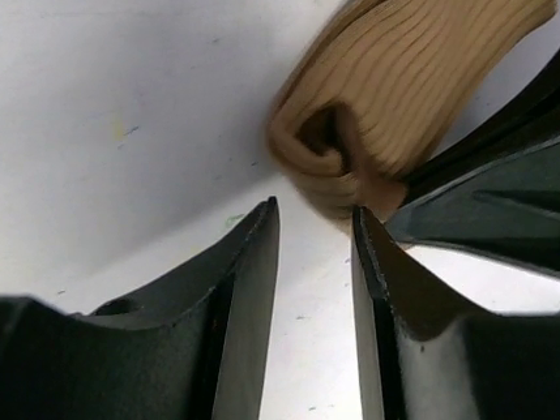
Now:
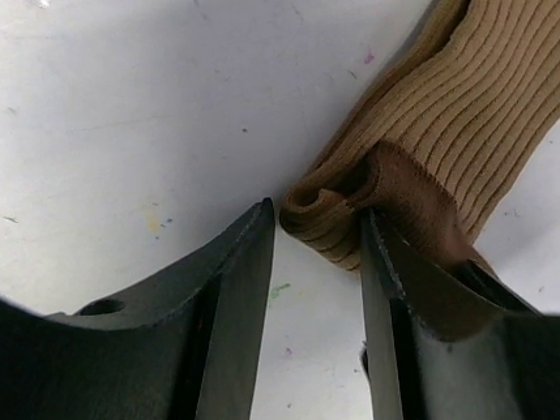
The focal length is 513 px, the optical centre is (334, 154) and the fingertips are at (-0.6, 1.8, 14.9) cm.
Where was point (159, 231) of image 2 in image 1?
[124, 139]
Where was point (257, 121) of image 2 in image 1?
[227, 34]
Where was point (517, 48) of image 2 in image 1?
[454, 5]
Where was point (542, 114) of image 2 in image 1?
[471, 72]
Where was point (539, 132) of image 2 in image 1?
[467, 91]
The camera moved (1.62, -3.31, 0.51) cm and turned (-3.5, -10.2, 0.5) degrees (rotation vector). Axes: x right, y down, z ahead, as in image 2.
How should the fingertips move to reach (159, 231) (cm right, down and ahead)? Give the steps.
In image 1: (124, 139)
Lens distortion: small
Corrected for the turn = (124, 139) rotated by (3.5, 10.2, -0.5) degrees = (224, 110)
Parallax in y = 110 - 231 = -121 px
Pixels from centre = 110 - 154 = -44 px
Depth = (focal length * move down - pixels from centre * move ahead) / parallax = (513 * (-3.31) - (-44) * 0.51) / (-121) = (-1698.03 - (-22.44)) / (-121) = -1675.59 / (-121) = 13.8 cm
Right of the camera = (x - centre x) * depth / focal length = (159 - 334) * 13.8 / 513 = -4.7 cm
Down from the camera = (y - centre y) * depth / focal length = (231 - 154) * 13.8 / 513 = 2.1 cm
From the fingertips = (right, down, depth) - fingertips = (-4.7, 2.1, 13.8) - (-0.6, 1.8, 14.9) = (-4.1, 0.3, -1.1) cm
Between the fingers? maybe
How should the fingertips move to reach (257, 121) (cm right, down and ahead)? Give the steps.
In image 1: (227, 34)
Lens distortion: small
Corrected for the turn = (227, 34) rotated by (3.5, 10.2, -0.5) degrees = (318, 4)
Parallax in y = 4 - 121 = -117 px
Pixels from centre = 4 - 154 = -150 px
Depth = (focal length * move down - pixels from centre * move ahead) / parallax = (513 * (-3.31) - (-150) * 0.51) / (-117) = (-1698.03 - (-76.5)) / (-117) = -1621.53 / (-117) = 13.9 cm
Right of the camera = (x - centre x) * depth / focal length = (257 - 334) * 13.9 / 513 = -2.1 cm
Down from the camera = (y - centre y) * depth / focal length = (121 - 154) * 13.9 / 513 = -0.9 cm
From the fingertips = (right, down, depth) - fingertips = (-2.1, -0.9, 13.9) - (-0.6, 1.8, 14.9) = (-1.5, -2.7, -1.0) cm
Between the fingers? no
